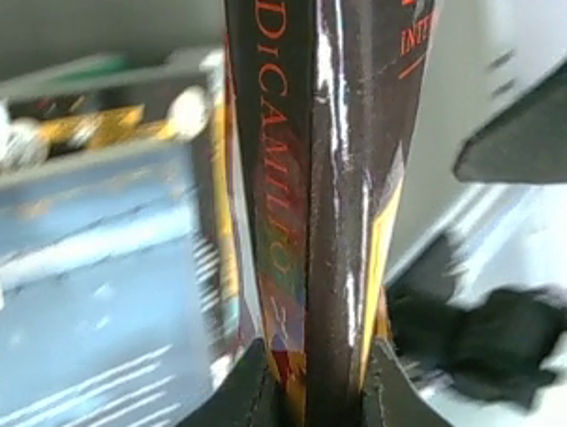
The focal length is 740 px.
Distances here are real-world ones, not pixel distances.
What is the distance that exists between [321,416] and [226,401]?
15mm

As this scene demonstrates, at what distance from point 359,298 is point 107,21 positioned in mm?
307

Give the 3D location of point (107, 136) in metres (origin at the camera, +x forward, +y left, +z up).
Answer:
(0.339, 0.079, 0.034)

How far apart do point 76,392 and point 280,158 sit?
27.0 cm

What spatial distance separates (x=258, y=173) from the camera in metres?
0.094

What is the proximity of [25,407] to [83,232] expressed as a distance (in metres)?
0.080

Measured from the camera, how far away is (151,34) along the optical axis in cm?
39.1

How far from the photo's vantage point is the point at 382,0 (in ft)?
0.268

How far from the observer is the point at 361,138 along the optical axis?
88 mm

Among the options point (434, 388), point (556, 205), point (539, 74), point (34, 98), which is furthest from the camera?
point (556, 205)

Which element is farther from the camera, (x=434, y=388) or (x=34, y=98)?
(x=434, y=388)

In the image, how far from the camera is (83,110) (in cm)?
32.9

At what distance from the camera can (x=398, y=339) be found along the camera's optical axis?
586 millimetres

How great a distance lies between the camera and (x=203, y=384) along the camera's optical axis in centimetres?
37.5

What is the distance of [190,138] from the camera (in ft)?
1.236

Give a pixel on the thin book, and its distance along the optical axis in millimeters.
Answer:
(333,91), 84 millimeters

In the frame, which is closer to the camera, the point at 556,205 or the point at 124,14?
the point at 124,14

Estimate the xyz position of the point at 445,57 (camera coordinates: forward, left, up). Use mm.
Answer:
(614, -135, 129)
